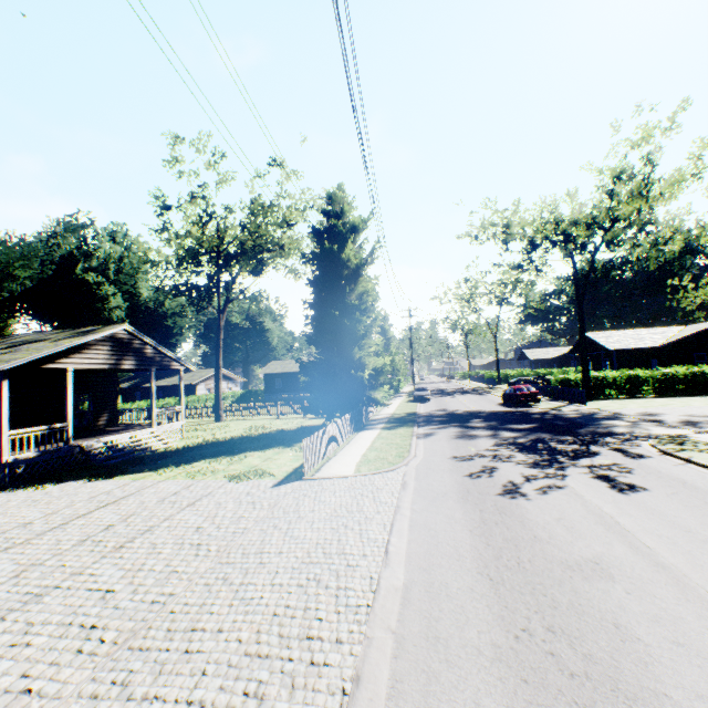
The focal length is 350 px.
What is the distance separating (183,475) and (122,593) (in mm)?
8029

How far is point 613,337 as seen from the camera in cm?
3900

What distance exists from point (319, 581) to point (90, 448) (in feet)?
50.8

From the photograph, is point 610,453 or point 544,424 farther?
point 544,424

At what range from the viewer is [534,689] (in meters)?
3.72

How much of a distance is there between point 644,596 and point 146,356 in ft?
73.0

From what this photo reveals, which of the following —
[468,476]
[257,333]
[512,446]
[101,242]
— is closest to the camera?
[468,476]

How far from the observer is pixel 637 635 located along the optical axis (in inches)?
172

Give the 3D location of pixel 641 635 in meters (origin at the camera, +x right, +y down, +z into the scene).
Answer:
(3.54, 3.47, 4.37)

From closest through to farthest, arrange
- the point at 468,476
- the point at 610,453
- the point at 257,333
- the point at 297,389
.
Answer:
the point at 468,476
the point at 610,453
the point at 297,389
the point at 257,333

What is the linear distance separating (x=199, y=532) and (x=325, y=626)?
4.68 metres

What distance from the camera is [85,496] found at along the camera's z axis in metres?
11.6

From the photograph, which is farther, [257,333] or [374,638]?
[257,333]

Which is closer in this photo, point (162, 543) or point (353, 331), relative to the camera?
point (162, 543)

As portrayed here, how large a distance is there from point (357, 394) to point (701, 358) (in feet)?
155

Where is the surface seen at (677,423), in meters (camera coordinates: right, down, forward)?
(16.47, 3.52, 18.02)

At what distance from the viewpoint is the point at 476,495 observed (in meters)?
9.49

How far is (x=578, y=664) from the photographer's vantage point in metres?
4.00

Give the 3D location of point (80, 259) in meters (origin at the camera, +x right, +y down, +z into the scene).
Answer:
(-33.64, -11.62, 43.50)

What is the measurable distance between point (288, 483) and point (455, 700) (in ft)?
28.1

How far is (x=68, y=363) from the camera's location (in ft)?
51.5

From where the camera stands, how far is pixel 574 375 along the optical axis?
106 feet

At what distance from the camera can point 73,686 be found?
413 cm
